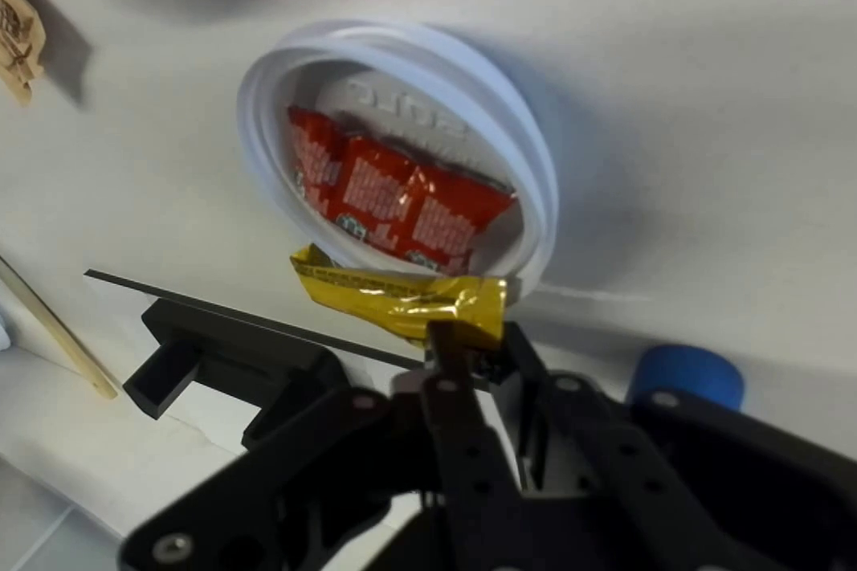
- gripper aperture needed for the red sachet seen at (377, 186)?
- 2.3 cm.
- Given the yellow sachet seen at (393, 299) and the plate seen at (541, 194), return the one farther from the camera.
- The yellow sachet.
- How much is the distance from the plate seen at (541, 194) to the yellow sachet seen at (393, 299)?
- 5.0 cm.
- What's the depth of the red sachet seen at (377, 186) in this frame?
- 16.4 cm.
